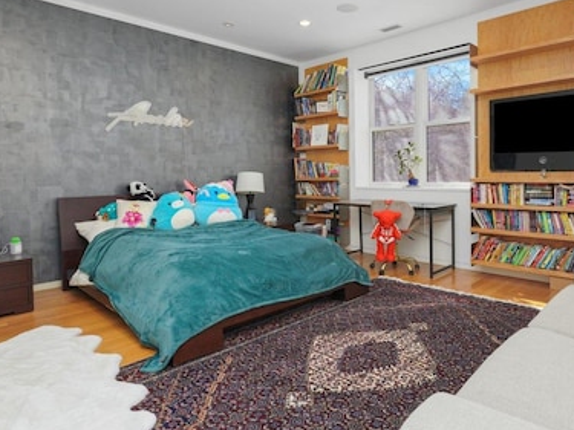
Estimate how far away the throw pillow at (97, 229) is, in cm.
370.1
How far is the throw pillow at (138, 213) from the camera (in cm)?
383.4
